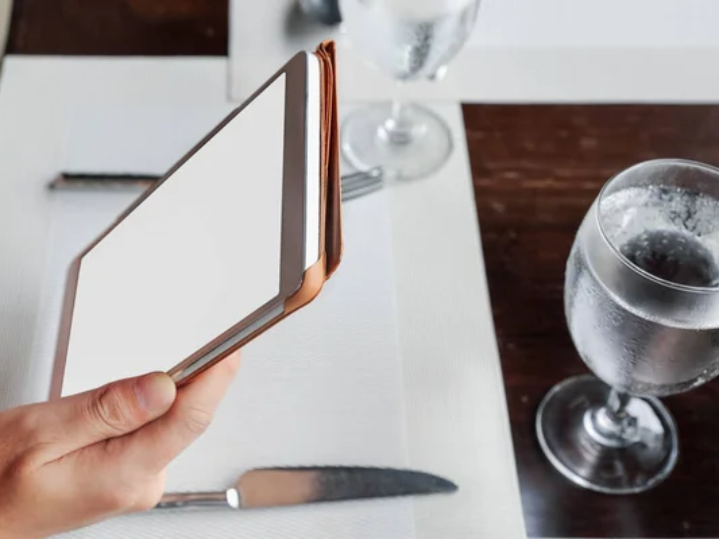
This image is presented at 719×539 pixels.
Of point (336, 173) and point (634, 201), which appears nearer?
point (336, 173)

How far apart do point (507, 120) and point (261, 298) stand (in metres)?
0.31

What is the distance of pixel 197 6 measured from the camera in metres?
0.65

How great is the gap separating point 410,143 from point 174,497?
27cm

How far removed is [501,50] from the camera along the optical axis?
0.63 m

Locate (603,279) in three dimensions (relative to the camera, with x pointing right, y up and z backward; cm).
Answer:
(11, 0, -38)

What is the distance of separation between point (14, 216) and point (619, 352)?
35cm

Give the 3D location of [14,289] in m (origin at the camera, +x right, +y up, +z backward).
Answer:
(-0.19, -0.01, -0.49)

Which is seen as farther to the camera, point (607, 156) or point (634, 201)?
point (607, 156)

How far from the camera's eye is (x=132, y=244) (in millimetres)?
421

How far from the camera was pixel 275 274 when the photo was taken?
32 centimetres

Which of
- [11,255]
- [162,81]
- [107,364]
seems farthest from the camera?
[162,81]

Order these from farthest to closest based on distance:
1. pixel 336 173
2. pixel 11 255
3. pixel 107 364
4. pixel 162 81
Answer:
pixel 162 81
pixel 11 255
pixel 107 364
pixel 336 173

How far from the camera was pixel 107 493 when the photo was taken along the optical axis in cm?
38

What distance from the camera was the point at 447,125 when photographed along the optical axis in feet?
1.90

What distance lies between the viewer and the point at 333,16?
2.07 ft

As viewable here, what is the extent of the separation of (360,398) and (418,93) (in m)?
0.24

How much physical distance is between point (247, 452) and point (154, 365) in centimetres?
9

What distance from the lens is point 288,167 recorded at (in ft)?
1.13

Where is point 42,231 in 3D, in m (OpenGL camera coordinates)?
(-0.18, 0.02, -0.51)

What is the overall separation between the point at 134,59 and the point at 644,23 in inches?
14.3

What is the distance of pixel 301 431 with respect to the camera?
0.44 meters
